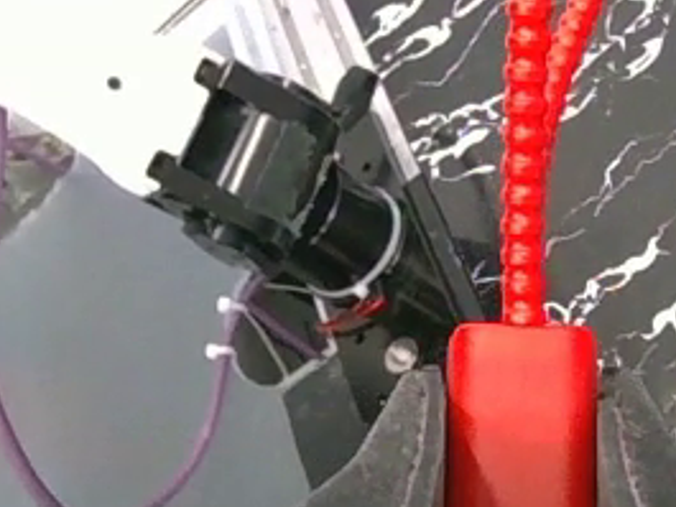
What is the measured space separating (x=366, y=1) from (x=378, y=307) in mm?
230

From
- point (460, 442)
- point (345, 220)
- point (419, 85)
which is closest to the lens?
point (460, 442)

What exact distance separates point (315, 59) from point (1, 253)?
11.86 inches

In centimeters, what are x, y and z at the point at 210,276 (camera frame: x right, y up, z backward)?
(-7.4, -1.4, -70.1)

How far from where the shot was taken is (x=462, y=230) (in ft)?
1.904

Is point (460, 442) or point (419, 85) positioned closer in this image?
point (460, 442)

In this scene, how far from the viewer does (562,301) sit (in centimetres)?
51.8

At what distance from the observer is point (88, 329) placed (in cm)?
75.9

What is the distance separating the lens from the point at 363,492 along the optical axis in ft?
0.325

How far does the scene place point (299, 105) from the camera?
506 mm

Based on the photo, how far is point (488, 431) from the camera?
0.126m

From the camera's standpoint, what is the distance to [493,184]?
1.896ft

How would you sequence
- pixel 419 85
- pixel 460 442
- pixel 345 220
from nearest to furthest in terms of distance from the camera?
1. pixel 460 442
2. pixel 345 220
3. pixel 419 85

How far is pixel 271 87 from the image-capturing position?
0.503m

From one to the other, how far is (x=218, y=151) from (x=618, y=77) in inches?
8.09

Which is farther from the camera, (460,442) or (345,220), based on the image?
(345,220)

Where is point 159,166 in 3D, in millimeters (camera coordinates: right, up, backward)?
(-73, 37, -489)

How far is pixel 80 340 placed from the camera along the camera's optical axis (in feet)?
2.496

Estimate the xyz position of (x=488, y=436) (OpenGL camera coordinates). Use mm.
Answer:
(17, -21, -126)

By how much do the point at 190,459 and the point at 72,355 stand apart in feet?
0.508

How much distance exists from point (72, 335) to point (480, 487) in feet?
2.198

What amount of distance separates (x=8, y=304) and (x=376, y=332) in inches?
13.91
